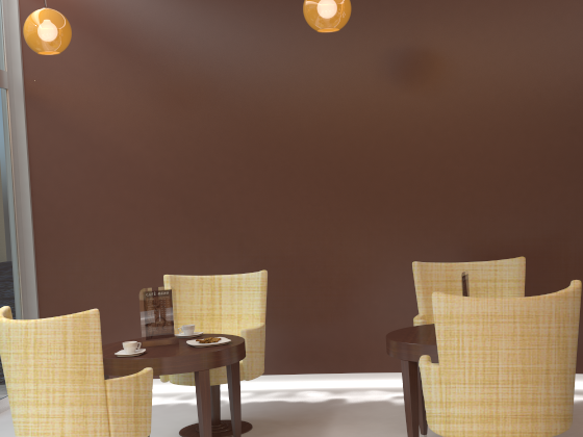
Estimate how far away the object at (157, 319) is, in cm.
528.9
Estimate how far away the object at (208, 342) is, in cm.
523.4
